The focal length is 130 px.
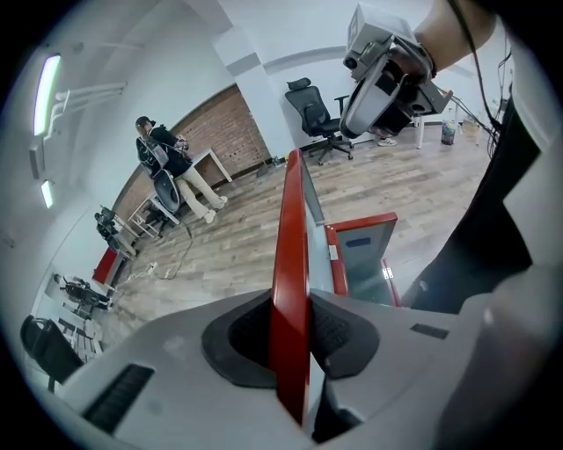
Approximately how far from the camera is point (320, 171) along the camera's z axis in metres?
1.517

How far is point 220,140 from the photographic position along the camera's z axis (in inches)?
75.66

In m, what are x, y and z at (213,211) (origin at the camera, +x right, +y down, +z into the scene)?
(-1.023, -0.182, 1.771)

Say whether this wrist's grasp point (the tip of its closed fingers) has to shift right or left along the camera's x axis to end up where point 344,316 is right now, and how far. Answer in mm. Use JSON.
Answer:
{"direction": "right", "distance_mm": 29}

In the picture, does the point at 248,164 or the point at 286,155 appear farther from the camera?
the point at 248,164

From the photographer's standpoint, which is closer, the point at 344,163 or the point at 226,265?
the point at 226,265

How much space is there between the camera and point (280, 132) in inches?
69.55

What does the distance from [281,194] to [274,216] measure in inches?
13.34

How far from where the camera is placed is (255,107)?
4.892 ft

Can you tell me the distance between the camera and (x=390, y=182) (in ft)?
3.341

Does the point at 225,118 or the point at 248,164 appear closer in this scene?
the point at 225,118

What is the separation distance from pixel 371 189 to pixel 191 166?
2.078 metres

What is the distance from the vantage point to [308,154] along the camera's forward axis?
1975 mm

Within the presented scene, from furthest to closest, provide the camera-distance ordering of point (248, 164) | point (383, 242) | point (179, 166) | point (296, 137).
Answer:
1. point (248, 164)
2. point (296, 137)
3. point (179, 166)
4. point (383, 242)

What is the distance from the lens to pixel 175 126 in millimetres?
1559

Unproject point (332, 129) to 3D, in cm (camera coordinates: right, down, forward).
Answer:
(53.9, -106.0, 126.0)

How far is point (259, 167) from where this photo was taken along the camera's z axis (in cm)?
233.7

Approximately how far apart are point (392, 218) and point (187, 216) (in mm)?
2878

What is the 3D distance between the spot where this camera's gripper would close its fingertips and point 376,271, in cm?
43.1

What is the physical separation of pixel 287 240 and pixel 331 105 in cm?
242.6

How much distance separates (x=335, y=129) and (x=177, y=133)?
8.311ft

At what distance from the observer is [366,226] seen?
289 millimetres

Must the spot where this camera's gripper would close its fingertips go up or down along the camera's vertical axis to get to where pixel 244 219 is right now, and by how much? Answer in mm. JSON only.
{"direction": "up", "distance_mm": 106}

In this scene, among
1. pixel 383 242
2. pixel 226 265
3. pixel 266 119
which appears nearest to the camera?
pixel 383 242

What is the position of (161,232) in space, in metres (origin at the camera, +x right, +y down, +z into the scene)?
(-2.752, 0.189, 2.344)

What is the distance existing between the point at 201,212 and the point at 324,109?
87.89 inches

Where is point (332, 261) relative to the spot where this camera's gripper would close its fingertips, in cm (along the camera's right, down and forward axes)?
(8.9, 2.3, 14.5)
